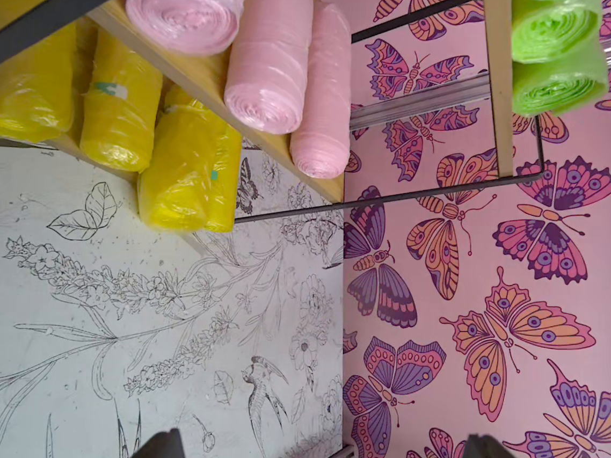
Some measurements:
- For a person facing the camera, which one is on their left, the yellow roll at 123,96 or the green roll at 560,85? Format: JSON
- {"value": "the green roll"}
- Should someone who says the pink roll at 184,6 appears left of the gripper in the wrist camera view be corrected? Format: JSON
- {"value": "no"}
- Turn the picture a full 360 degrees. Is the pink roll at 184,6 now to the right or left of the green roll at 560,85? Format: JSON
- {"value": "left"}
